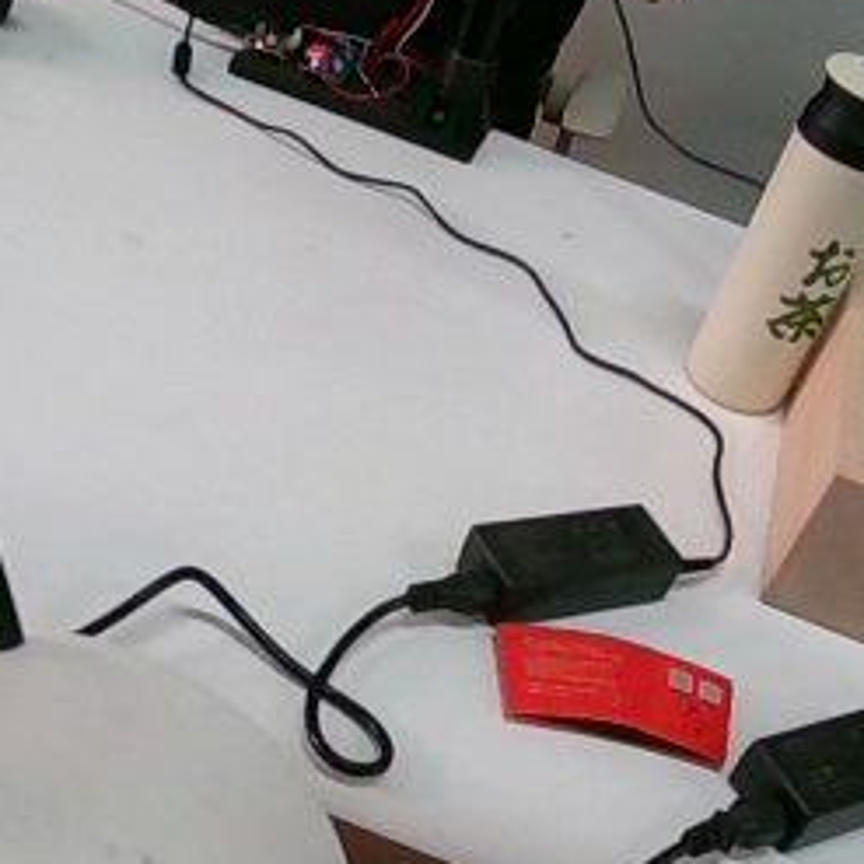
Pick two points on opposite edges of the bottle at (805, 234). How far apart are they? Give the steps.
Real size ≈ 6.4 cm
Edges: (756, 209), (853, 258)
Size in pixels = sqrt((853 - 756)^2 + (258 - 209)^2) = 109 px
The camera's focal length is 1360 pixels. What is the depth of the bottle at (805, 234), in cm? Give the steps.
Depth = focal length * real size / size in pixels = 1360 * 6.4 / 109 = 79.9 cm
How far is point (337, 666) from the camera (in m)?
0.61
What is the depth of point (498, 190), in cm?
100.4
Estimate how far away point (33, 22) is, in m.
1.00
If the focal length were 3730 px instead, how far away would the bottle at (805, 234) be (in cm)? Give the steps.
Depth = focal length * real size / size in pixels = 3730 * 6.4 / 109 = 219.0 cm
